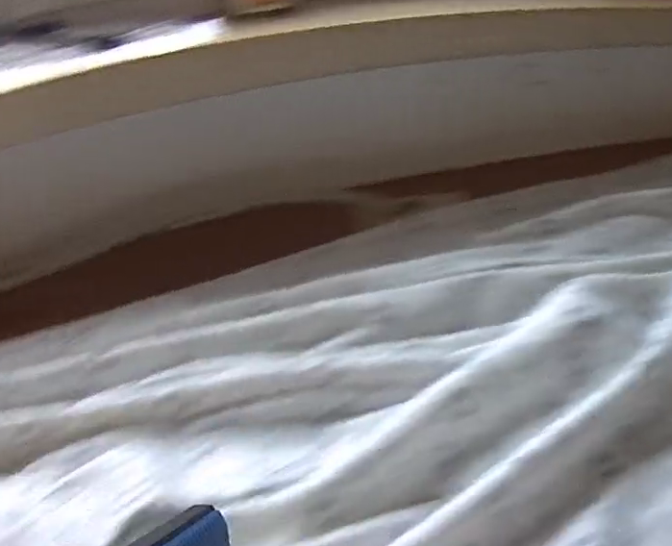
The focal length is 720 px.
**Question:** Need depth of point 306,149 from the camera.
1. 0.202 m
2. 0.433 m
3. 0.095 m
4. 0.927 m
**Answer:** 2

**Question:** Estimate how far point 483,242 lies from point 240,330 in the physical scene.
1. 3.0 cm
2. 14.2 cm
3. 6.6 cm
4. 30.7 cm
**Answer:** 2

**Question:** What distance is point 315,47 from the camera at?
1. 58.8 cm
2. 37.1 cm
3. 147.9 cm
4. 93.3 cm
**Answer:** 2

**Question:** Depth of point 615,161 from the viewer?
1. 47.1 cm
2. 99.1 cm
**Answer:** 1

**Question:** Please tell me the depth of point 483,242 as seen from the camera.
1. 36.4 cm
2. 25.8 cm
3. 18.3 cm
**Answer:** 1

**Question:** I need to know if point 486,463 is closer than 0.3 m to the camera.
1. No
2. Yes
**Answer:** 2

